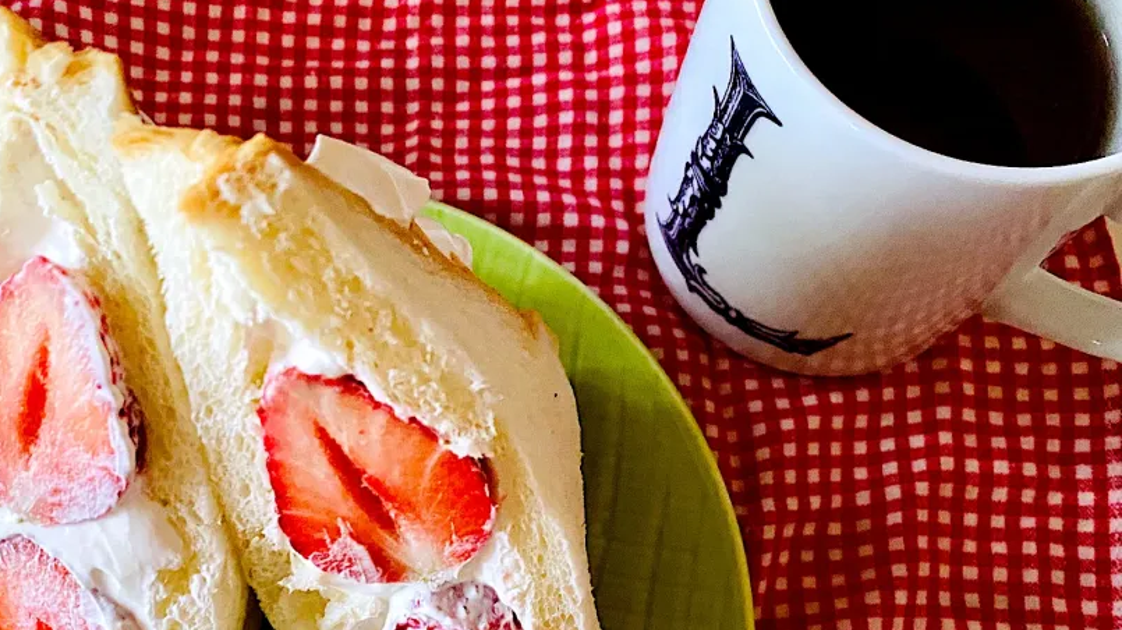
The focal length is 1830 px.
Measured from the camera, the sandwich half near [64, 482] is 308 millimeters away.
